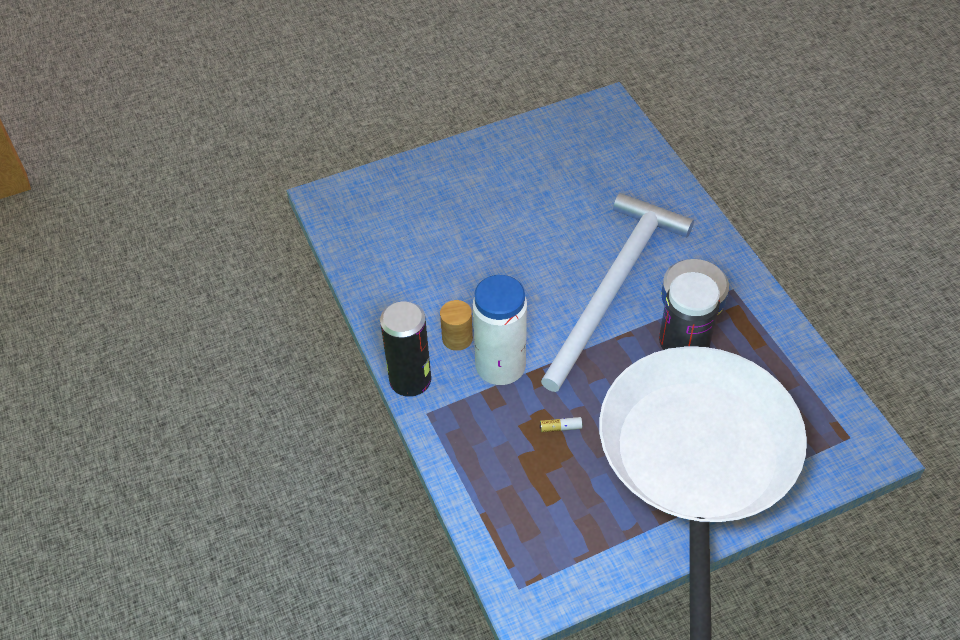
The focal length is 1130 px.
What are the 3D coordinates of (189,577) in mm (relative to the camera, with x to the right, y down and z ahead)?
(-535, 475, 2080)

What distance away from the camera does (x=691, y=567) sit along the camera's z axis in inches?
47.61

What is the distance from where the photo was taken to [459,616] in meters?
2.023

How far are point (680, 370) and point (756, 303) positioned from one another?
6.60 inches

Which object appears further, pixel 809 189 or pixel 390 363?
pixel 809 189

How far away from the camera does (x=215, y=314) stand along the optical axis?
2452 mm

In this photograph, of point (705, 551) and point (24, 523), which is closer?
point (705, 551)

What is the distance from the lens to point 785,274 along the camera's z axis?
248.4 centimetres

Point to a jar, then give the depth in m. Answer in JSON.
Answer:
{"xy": [500, 329], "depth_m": 1.319}

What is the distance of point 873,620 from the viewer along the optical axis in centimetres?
200.1

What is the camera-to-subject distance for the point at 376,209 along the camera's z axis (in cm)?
160.6

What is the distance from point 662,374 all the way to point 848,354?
1.095 m

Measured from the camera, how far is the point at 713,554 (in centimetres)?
127.3

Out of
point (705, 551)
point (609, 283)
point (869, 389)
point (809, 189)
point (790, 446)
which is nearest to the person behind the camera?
point (705, 551)

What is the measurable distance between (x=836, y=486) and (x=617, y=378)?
284 millimetres

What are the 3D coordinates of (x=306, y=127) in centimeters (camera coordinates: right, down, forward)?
(-43.1, -47.8, 280.3)

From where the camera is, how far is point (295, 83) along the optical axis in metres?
2.904

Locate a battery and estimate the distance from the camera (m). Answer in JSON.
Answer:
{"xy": [561, 424], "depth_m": 1.365}

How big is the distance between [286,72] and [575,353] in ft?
5.816
